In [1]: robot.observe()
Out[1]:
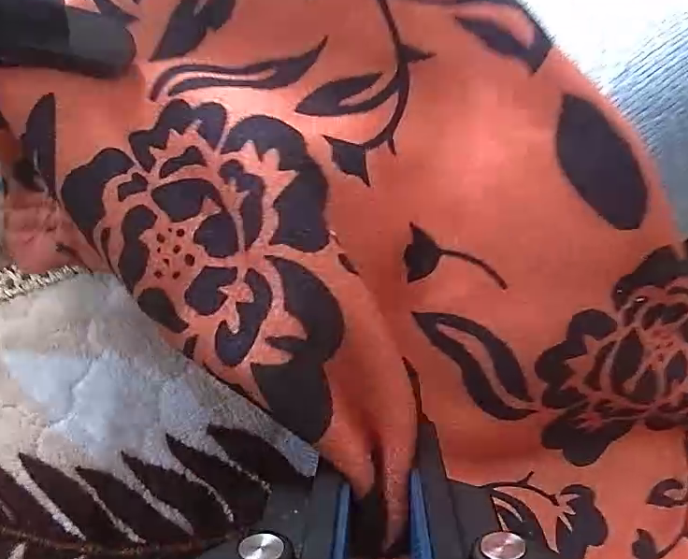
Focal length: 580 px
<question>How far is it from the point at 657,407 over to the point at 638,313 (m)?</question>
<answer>0.029 metres</answer>
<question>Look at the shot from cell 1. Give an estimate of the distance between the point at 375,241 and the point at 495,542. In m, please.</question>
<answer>0.060 metres</answer>
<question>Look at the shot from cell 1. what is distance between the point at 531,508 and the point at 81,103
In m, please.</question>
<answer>0.135 metres</answer>
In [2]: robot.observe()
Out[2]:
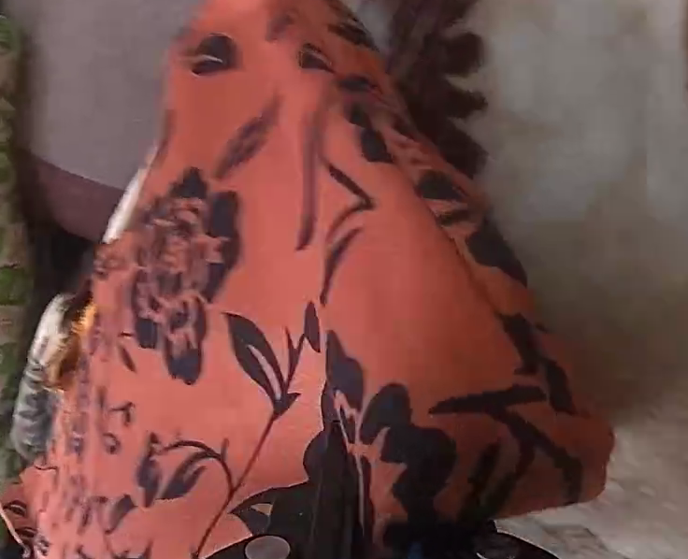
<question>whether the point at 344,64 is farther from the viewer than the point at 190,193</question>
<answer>nope</answer>
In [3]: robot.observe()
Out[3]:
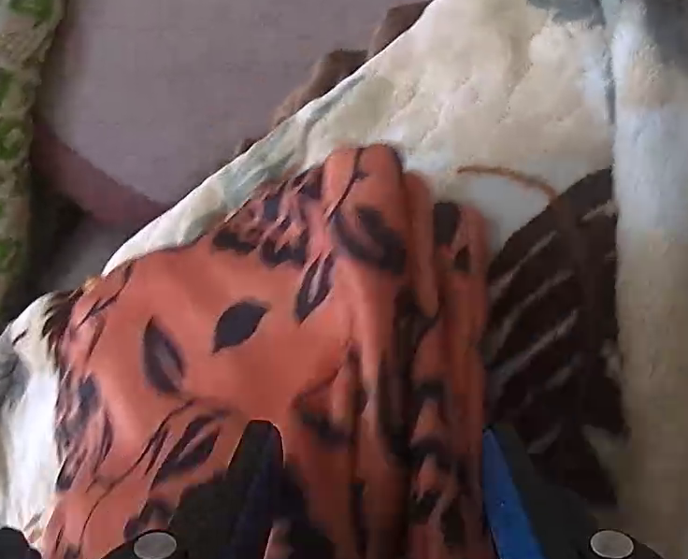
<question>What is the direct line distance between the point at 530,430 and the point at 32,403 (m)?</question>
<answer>0.430 metres</answer>
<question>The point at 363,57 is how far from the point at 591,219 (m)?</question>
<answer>0.178 metres</answer>
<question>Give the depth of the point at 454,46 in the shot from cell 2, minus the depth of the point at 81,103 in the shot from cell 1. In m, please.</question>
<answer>0.047 metres</answer>
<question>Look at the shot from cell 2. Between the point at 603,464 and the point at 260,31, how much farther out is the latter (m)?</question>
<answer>0.087 metres</answer>
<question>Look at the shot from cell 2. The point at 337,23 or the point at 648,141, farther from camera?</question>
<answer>the point at 337,23</answer>
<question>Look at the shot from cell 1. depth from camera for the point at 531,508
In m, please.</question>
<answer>0.113 metres</answer>
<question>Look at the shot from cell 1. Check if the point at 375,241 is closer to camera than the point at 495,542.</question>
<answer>nope</answer>
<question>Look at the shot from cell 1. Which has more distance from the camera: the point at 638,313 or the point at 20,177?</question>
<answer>the point at 20,177</answer>
